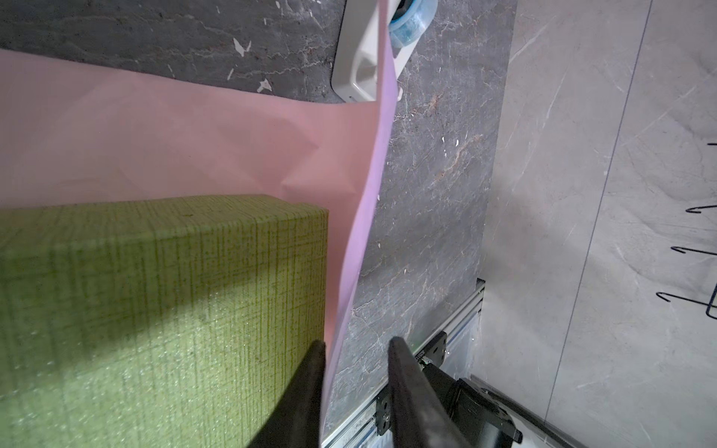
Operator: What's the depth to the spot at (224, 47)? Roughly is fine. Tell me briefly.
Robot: Along the camera's viewing axis, the spot at (224, 47) is 16 cm out.
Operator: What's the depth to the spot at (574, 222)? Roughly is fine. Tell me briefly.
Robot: Along the camera's viewing axis, the spot at (574, 222) is 51 cm out.
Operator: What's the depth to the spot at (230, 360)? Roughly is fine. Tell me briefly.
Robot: Along the camera's viewing axis, the spot at (230, 360) is 12 cm out.
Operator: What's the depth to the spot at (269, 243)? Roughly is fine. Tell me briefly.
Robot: Along the camera's viewing axis, the spot at (269, 243) is 12 cm out.
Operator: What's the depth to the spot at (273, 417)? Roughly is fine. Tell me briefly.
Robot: Along the camera's viewing axis, the spot at (273, 417) is 6 cm out.
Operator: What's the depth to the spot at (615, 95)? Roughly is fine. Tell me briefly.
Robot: Along the camera's viewing axis, the spot at (615, 95) is 44 cm out.
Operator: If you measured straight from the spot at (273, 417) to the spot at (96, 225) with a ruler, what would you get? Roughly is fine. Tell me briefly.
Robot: The estimated distance from the spot at (96, 225) to the spot at (273, 417) is 9 cm.
